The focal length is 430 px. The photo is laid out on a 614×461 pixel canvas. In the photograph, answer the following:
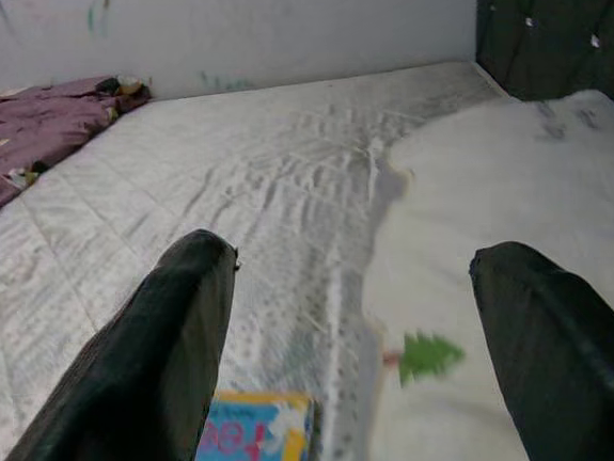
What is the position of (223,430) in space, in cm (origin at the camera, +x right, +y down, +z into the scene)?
(-7.5, 18.1, 39.3)

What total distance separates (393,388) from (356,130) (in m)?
0.765

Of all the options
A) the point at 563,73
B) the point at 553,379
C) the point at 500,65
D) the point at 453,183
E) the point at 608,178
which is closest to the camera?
the point at 553,379

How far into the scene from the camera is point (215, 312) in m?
0.087

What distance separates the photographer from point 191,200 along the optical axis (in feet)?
2.662

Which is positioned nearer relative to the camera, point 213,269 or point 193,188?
point 213,269

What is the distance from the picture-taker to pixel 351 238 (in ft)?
2.064

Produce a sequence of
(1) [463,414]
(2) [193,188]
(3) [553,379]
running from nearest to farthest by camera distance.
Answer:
(3) [553,379]
(1) [463,414]
(2) [193,188]

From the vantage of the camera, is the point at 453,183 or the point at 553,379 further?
the point at 453,183

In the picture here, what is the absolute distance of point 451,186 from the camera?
1.277 feet

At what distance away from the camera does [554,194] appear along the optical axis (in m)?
0.322

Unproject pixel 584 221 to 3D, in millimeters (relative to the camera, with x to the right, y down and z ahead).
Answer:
(189, -6, 291)

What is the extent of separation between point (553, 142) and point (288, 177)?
506mm

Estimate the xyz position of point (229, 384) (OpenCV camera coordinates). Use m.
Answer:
(-0.079, 0.157, 0.443)

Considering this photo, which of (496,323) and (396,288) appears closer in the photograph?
(496,323)

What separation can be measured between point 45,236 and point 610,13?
3.065ft

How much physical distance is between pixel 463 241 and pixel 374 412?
0.138 metres

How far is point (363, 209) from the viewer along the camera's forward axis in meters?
0.691

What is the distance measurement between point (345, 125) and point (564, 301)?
97.2cm

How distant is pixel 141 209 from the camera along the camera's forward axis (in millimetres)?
811

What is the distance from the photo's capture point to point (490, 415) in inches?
8.88

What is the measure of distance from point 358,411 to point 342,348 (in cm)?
7.7

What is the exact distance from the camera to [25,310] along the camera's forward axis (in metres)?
0.609
